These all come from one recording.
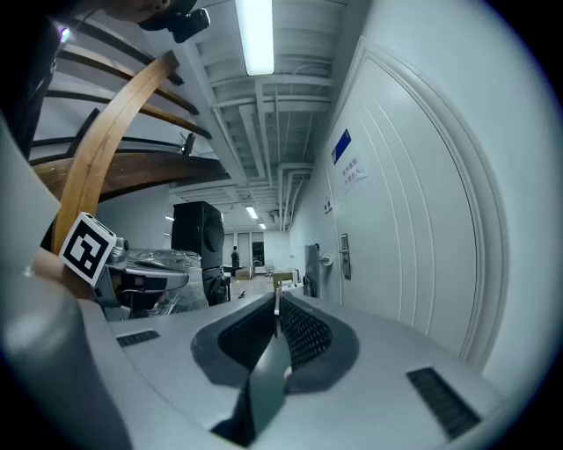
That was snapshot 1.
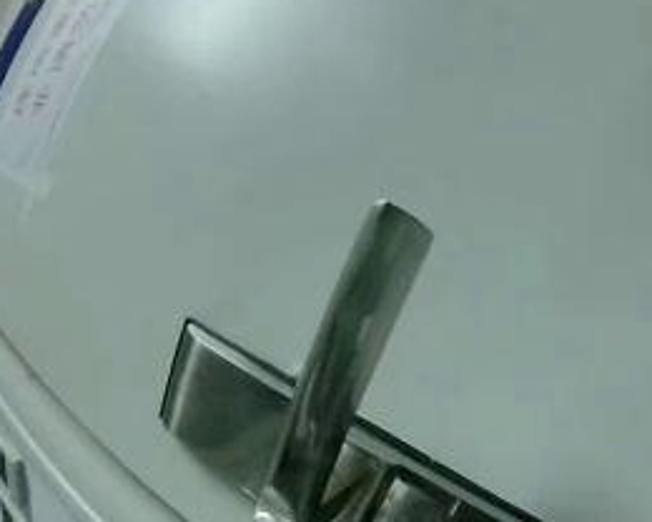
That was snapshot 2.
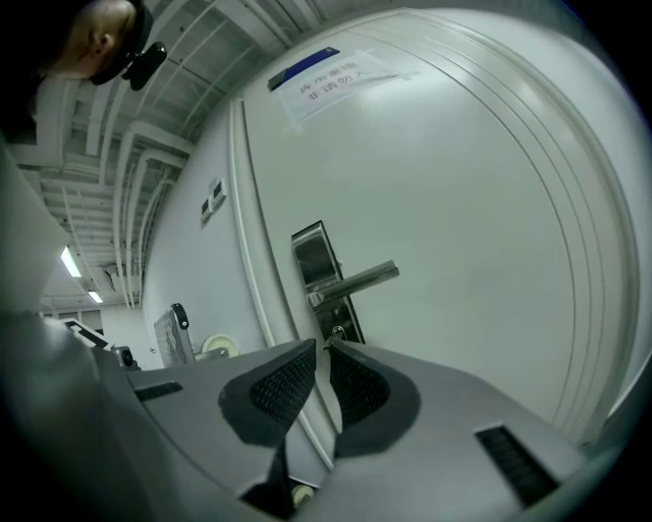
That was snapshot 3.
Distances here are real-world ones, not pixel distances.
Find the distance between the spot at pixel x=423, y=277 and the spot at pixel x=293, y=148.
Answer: about 0.38m
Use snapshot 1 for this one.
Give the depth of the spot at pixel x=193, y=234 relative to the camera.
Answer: about 1.39m
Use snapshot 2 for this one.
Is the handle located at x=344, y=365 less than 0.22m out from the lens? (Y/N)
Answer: Y
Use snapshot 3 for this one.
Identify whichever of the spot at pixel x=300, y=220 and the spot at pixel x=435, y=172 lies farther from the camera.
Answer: the spot at pixel x=300, y=220
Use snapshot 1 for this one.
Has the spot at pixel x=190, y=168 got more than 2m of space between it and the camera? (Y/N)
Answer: N
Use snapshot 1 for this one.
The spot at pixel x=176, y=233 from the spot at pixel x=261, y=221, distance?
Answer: about 3.09m
